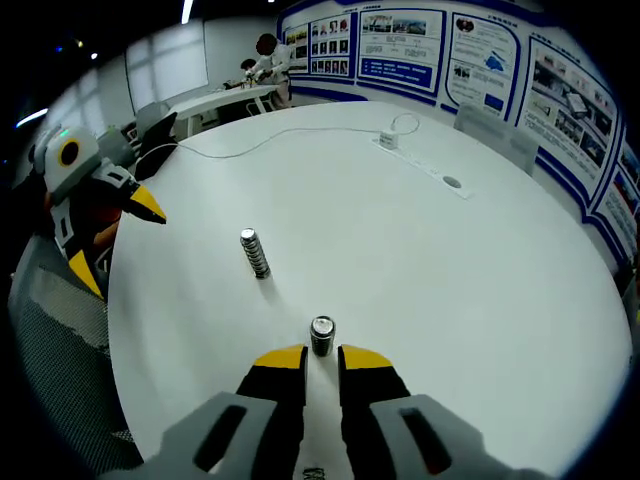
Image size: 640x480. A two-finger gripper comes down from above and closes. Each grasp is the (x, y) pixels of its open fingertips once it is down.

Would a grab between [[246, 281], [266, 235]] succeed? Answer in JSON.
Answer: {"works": true}

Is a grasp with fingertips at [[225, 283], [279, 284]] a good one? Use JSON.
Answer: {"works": false, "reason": "misses"}

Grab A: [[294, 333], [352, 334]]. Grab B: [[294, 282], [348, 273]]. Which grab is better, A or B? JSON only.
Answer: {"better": "A", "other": "misses"}

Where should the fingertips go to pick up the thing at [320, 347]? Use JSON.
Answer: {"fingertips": [[297, 337], [348, 342]]}

